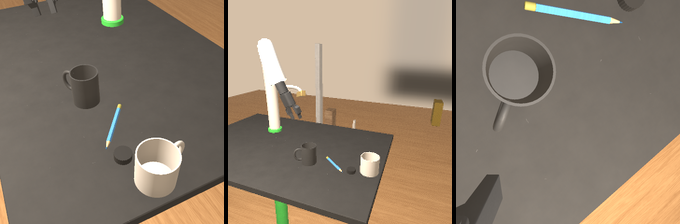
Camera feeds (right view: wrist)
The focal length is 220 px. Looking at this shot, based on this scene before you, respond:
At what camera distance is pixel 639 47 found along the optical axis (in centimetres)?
36.7

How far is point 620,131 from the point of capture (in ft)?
1.220

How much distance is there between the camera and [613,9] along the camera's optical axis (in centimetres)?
34.7

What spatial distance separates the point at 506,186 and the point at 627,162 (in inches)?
7.85

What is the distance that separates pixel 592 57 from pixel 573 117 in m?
0.097

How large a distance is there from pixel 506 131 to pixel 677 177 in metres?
1.499

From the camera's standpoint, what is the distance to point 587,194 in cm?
36.5

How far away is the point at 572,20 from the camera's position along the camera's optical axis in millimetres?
329

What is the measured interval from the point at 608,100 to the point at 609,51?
78 millimetres

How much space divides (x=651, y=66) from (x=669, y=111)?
3.45 inches

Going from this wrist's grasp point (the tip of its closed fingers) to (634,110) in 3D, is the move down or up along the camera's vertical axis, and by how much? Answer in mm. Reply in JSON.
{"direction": "up", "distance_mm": 34}

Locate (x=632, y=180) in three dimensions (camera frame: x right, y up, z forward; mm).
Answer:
(400, -428, 1393)

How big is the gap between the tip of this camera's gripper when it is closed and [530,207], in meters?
0.277

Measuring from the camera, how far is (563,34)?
0.327m

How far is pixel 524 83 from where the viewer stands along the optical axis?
0.314 m

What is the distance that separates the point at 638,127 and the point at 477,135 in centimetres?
25.4

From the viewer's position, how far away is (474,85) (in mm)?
299

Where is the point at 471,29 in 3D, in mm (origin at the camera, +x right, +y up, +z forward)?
(-124, 106, 291)

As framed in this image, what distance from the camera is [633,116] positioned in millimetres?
377

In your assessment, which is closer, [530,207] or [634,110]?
[530,207]

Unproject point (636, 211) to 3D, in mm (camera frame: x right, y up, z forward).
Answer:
(433, -631, 1425)
